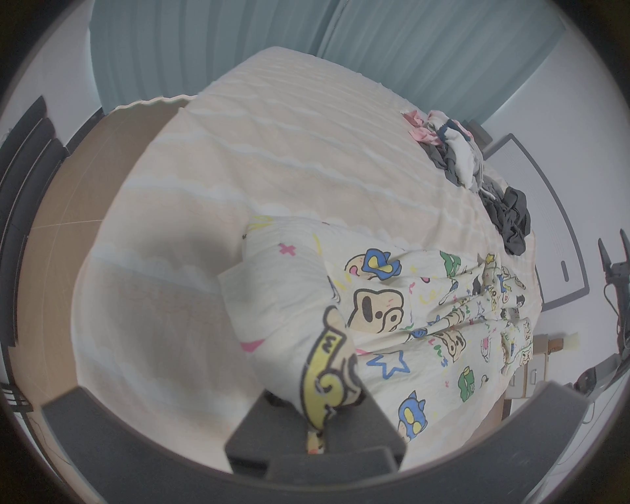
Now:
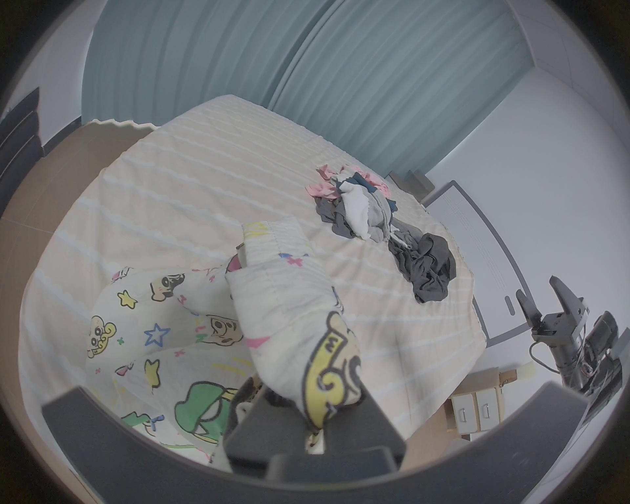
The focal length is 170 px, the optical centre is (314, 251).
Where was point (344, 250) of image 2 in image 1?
[461, 197]
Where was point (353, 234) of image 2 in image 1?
[459, 182]
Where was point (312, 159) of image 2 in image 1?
[392, 105]
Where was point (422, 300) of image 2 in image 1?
[511, 252]
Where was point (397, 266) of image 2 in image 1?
[490, 217]
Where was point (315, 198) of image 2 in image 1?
[420, 143]
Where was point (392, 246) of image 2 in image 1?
[482, 197]
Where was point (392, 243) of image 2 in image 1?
[481, 195]
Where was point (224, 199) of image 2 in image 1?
[360, 135]
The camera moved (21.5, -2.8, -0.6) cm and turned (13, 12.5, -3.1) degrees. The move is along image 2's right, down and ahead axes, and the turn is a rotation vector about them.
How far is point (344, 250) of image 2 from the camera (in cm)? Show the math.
Match in image 1: (461, 197)
Lens distortion: too large to triangulate
Depth ≈ 43.5 cm
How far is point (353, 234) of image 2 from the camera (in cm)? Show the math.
Match in image 1: (459, 182)
Lens distortion: too large to triangulate
Depth ≈ 50.0 cm
